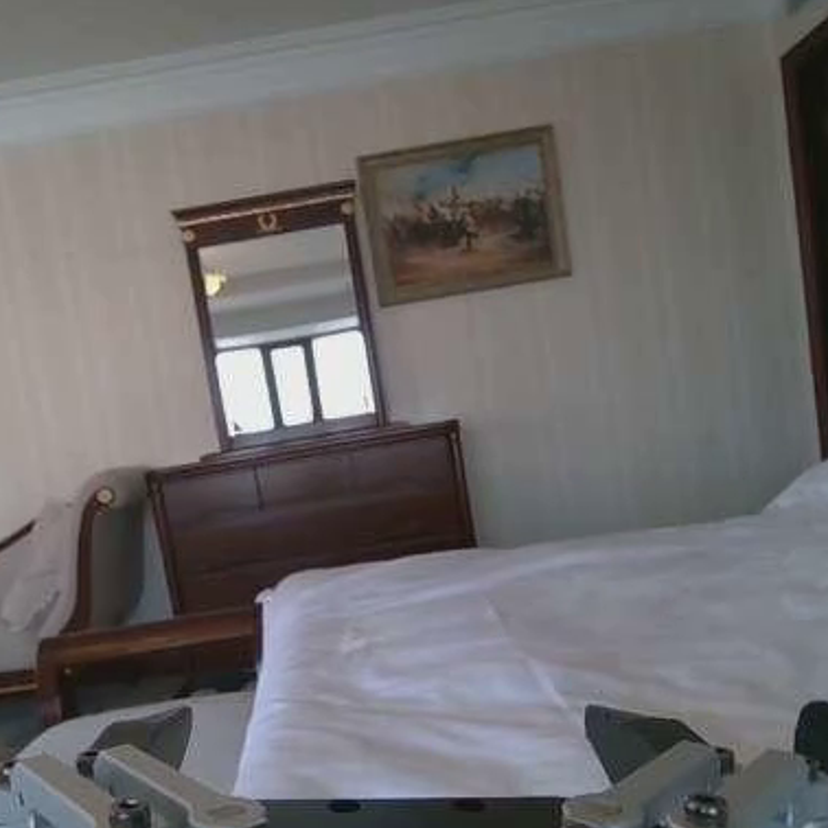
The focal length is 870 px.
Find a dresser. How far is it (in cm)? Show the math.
Location: (244, 520)
Endpoints: (161, 544), (464, 484)
Size in the image = √((464 − 161)² + (544 − 484)²) = 309 px
Physical size ≈ 113.7 cm
Depth = focal length × physical size / size in the image = 870 × 113.7 / 309 = 320.1 cm
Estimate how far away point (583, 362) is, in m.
3.590
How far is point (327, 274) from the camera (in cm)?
350.9
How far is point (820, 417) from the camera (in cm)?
354.5
